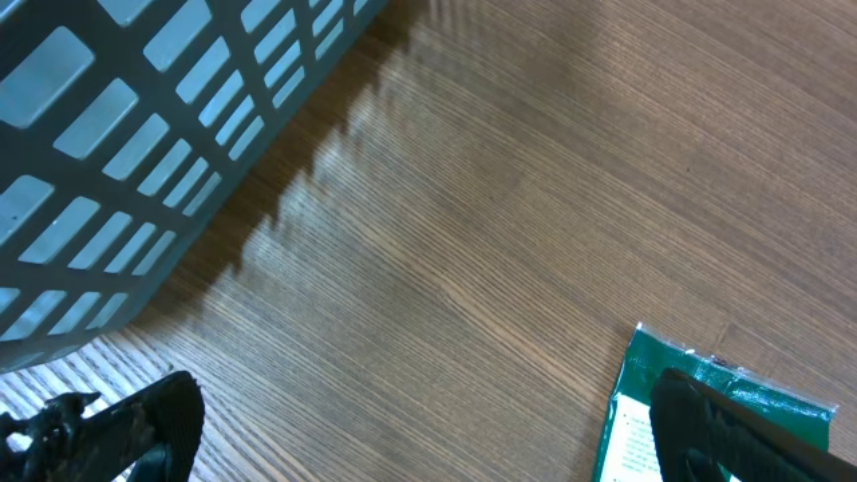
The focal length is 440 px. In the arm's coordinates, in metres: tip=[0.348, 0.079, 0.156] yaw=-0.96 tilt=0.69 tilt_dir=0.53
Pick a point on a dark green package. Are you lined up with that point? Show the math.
Dark green package: at (626, 462)
Going straight down, the gripper lands at: (408, 362)
Gap right in the picture: about 0.128 m
Gap up in the picture: about -0.056 m
Picture right, in the arm's axes = (cos(yaw), sin(yaw)) = (cos(-0.96), sin(-0.96)) = (0.574, -0.819)
Picture up, in the arm's axes = (-sin(yaw), cos(yaw)) = (0.819, 0.574)
Move = gap right * picture right + gap up * picture up = 0.128 * (0.574, -0.819) + (-0.056) * (0.819, 0.574) = (0.028, -0.137) m
New position = tip + move = (0.348, 0.079) + (0.028, -0.137) = (0.376, -0.058) m
Distance to move = sqrt(0.028^2 + (-0.137)^2) = 0.140 m
Lined up (within 0.02 m)? 0.140 >= 0.02, so no
